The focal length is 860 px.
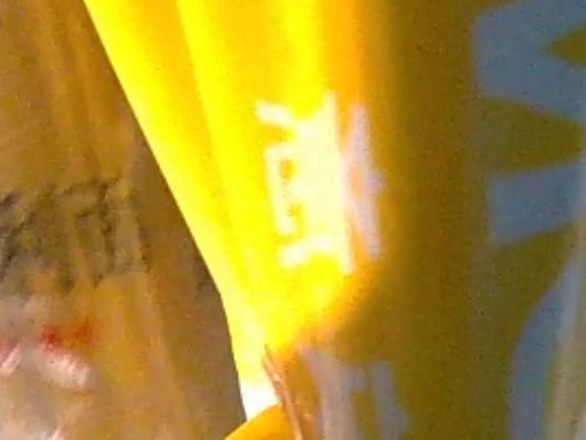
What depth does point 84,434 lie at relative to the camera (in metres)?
0.126

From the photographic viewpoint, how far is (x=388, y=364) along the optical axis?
2.42 inches

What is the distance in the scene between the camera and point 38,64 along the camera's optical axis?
113 millimetres

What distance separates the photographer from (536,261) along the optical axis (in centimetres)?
6.1

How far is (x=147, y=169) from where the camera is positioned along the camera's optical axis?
0.120 m

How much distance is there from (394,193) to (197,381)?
0.078m

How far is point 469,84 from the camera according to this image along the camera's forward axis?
57mm

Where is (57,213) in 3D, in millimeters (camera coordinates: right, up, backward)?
(-30, 1, -118)

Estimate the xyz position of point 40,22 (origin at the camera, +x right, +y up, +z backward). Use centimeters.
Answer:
(-3.1, 2.5, -11.2)

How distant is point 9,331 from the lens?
0.399 feet

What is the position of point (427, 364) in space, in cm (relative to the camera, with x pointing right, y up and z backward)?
(1.0, -1.0, -6.1)

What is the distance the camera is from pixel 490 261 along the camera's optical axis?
60mm

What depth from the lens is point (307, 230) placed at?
0.204 ft

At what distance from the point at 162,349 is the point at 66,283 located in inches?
0.63
